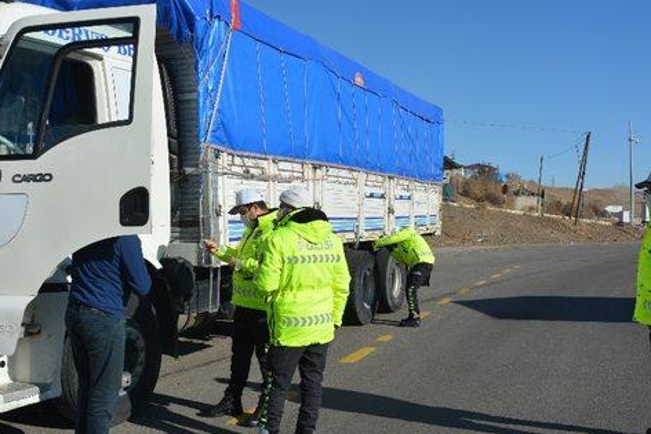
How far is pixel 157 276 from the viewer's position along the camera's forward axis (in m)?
6.11

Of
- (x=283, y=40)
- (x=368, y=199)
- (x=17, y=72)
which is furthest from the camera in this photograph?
(x=368, y=199)

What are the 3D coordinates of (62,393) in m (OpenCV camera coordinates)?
(-1.76, 1.18, 5.50)

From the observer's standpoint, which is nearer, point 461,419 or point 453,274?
point 461,419

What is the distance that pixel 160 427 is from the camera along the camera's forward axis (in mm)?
5994

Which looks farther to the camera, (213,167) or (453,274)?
(453,274)

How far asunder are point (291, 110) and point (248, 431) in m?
3.96

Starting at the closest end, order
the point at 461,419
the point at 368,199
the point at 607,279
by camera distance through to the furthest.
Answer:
the point at 461,419 → the point at 368,199 → the point at 607,279

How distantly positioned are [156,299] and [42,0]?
310 centimetres

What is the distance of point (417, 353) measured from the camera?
9084 millimetres

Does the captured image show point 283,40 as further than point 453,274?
No

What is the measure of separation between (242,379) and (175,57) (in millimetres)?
2658

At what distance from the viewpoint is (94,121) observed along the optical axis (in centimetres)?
560

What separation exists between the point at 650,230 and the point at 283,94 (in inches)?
170

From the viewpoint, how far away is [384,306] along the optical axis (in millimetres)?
12083

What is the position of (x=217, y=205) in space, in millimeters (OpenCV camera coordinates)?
(-883, -90, 6700)

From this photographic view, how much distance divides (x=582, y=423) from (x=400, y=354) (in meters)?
3.08

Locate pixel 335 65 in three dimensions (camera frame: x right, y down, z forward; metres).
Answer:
(0.13, -1.90, 10.30)

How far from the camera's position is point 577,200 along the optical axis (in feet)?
204

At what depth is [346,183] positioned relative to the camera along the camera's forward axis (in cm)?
1041

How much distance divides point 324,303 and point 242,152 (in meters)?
2.48

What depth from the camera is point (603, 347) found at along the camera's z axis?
31.3 feet

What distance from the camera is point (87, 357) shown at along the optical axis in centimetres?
496
